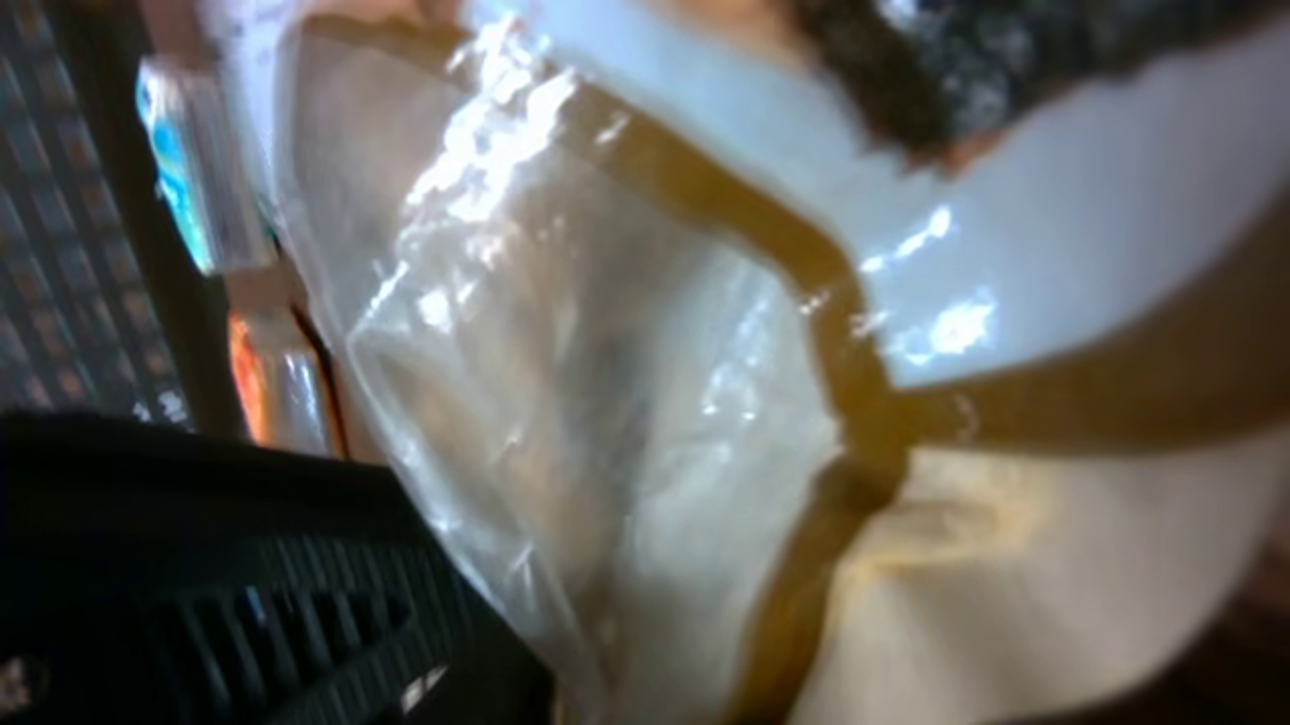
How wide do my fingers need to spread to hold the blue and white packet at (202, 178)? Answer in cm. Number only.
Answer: 3.1
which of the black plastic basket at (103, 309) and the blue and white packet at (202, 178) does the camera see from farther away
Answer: black plastic basket
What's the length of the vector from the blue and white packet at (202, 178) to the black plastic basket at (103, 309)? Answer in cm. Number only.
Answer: 25.6
